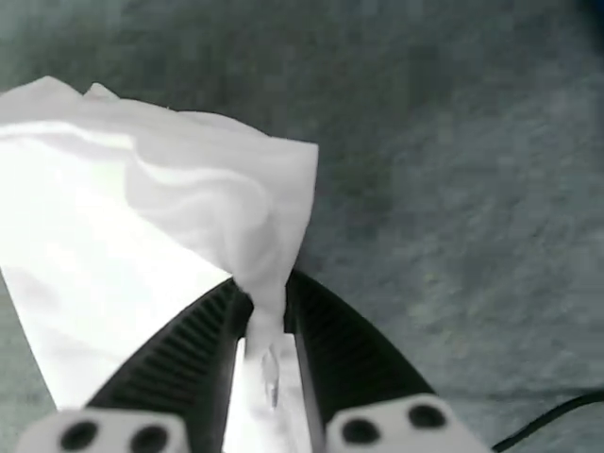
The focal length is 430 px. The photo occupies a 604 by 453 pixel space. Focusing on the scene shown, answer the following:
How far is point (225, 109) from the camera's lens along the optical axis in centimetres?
16.3

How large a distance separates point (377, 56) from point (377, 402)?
0.113 m

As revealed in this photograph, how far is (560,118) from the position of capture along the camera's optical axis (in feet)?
0.482

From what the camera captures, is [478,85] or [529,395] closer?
[478,85]

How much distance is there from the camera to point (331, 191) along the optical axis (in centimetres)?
16.8

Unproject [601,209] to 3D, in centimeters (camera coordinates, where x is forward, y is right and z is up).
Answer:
(15.6, 11.1, 0.4)

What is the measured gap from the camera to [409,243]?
0.172 metres

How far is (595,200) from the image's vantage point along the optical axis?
0.510ft

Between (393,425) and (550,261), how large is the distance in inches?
4.91

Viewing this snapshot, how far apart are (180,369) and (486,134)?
0.127 meters

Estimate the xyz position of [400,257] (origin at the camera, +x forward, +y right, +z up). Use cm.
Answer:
(17.5, 4.2, -1.5)

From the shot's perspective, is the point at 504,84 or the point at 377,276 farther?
the point at 377,276

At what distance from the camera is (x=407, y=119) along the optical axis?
15.4 centimetres

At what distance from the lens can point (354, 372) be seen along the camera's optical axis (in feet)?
0.296

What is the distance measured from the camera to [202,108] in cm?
16.4

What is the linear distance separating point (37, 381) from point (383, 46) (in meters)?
0.243
